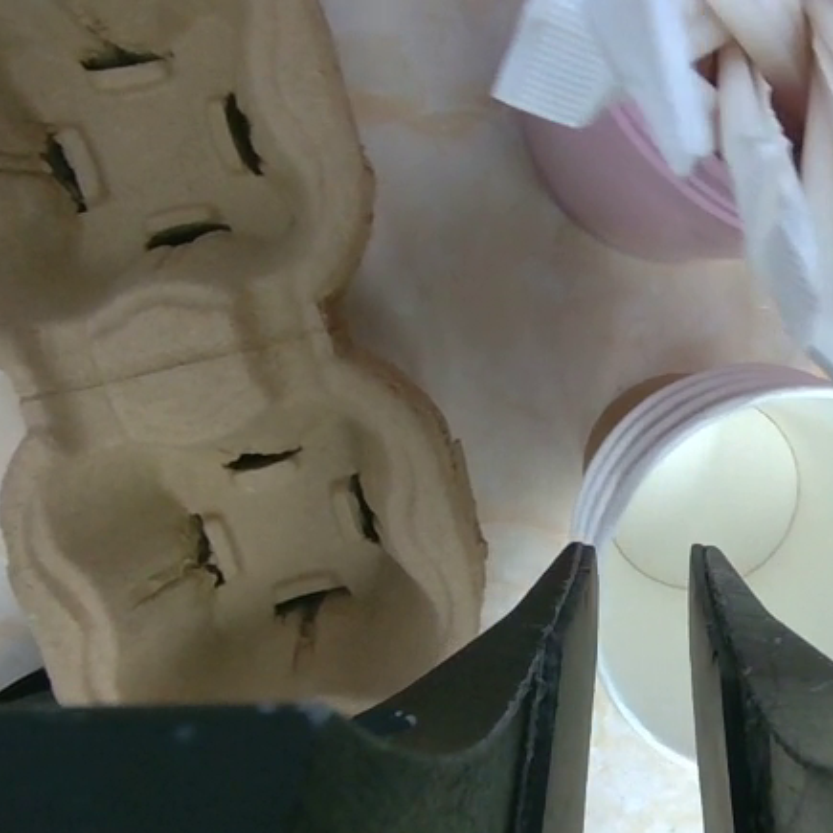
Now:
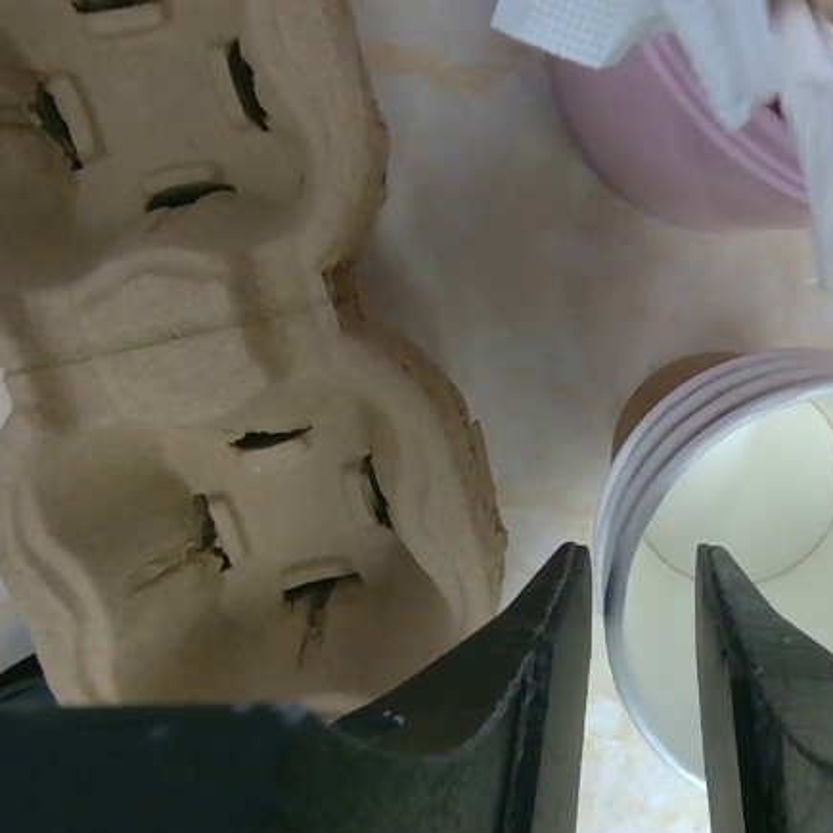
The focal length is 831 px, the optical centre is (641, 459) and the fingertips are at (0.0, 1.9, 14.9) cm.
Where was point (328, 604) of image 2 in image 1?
[318, 615]
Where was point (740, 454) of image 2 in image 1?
[701, 462]
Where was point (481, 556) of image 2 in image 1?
[466, 562]
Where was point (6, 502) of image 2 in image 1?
[19, 520]
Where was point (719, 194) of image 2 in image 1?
[676, 229]
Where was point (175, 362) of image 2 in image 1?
[181, 386]
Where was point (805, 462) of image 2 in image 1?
[762, 470]
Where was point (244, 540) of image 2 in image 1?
[237, 557]
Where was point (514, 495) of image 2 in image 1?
[492, 510]
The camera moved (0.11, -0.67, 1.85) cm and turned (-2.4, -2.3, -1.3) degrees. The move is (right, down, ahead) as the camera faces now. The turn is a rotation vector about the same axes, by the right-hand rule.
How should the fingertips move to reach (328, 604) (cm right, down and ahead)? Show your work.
In image 1: (318, 615)
Lens distortion: small
With the camera's turn undone = (318, 615) rotated by (2.4, 2.3, 1.3) degrees = (355, 570)
Disparity in y = 570 − 604 = -34 px
Pixels from centre = 570 − 459 = 111 px
Depth = (focal length × move down − pixels from centre × move ahead) / disparity = (831 × (-0.67) − 111 × 1.85) / (-34) = (-556.77 − 205.35) / (-34) = -762.12 / (-34) = 22.4 cm
Right of the camera = (x − centre x) × depth / focal length = (328 − 641) × 22.4 / 831 = -8.4 cm
Down from the camera = (y − centre y) × depth / focal length = (604 − 459) × 22.4 / 831 = 3.9 cm
From the fingertips = (right, down, depth) − fingertips = (-8.4, 3.9, 22.4) − (0.0, 1.9, 14.9) = (-8.4, 2.0, 7.5) cm
Would the fingertips close on that exact spot? no
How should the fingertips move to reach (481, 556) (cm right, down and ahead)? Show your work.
In image 1: (466, 562)
Lens distortion: small
With the camera's turn undone = (466, 562) rotated by (2.4, 2.3, 1.3) degrees = (499, 523)
Disparity in y = 523 − 556 = -33 px
Pixels from centre = 523 − 459 = 64 px
Depth = (focal length × move down − pixels from centre × move ahead) / disparity = (831 × (-0.67) − 64 × 1.85) / (-33) = (-556.77 − 118.4) / (-33) = -675.17 / (-33) = 20.5 cm
Right of the camera = (x − centre x) × depth / focal length = (481 − 641) × 20.5 / 831 = -3.9 cm
Down from the camera = (y − centre y) × depth / focal length = (556 − 459) × 20.5 / 831 = 2.4 cm
From the fingertips = (right, down, depth) − fingertips = (-3.9, 2.4, 20.5) − (0.0, 1.9, 14.9) = (-3.9, 0.5, 5.6) cm
Would the fingertips close on that exact spot? no
